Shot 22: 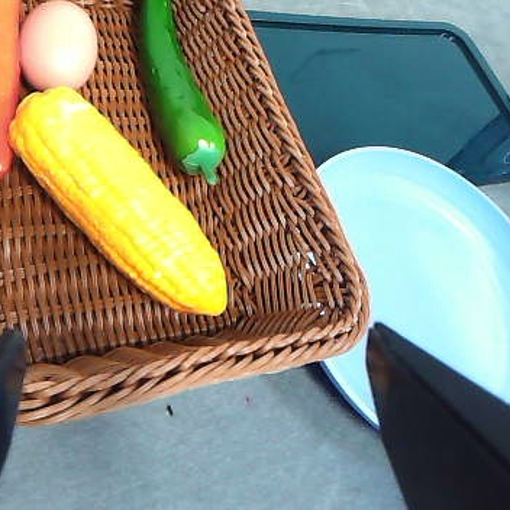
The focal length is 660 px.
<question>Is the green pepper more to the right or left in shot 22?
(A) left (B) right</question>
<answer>A</answer>
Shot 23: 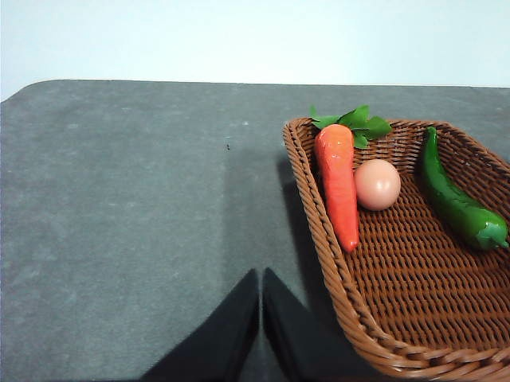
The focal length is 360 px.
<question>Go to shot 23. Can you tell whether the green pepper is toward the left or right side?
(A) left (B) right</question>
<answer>B</answer>
